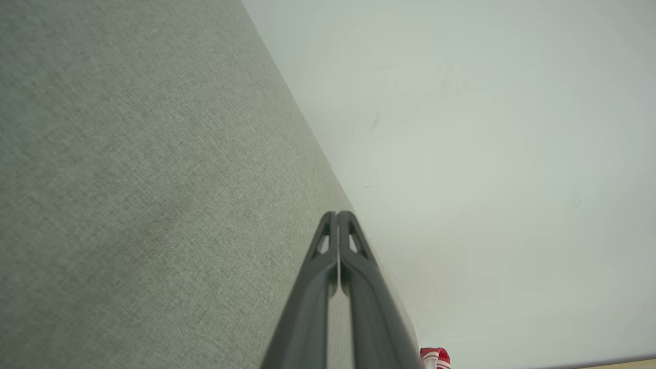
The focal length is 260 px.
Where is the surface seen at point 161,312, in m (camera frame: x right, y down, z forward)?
(-0.082, 0.063, 0.127)

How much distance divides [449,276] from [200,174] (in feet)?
2.96

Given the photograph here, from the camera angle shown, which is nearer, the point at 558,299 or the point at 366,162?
the point at 366,162

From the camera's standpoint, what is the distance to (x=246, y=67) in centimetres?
25.6

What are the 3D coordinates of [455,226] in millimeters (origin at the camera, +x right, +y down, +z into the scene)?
(359, 119, 742)

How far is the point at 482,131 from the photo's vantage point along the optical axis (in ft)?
1.89

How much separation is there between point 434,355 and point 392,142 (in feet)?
1.52

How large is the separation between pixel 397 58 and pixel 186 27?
42.6 cm

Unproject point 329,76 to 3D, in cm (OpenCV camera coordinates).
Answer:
(0.3, -23.0, 55.3)

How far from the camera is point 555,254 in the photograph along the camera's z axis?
747 mm

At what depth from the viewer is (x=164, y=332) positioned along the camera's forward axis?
0.414 ft

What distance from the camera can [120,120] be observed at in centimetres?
13.1

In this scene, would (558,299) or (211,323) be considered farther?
(558,299)

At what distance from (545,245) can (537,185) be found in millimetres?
231

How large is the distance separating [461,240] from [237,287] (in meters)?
0.75

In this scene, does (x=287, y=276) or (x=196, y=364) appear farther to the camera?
(x=287, y=276)

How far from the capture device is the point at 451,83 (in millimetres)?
527

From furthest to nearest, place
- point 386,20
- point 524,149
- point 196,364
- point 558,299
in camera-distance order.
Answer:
point 558,299, point 524,149, point 386,20, point 196,364

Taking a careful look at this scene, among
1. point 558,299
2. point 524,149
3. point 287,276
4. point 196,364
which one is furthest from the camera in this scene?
point 558,299

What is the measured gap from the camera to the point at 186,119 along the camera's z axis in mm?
168

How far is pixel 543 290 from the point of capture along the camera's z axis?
84.3cm

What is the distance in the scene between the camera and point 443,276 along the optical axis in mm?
870

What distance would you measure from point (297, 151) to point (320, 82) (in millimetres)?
317
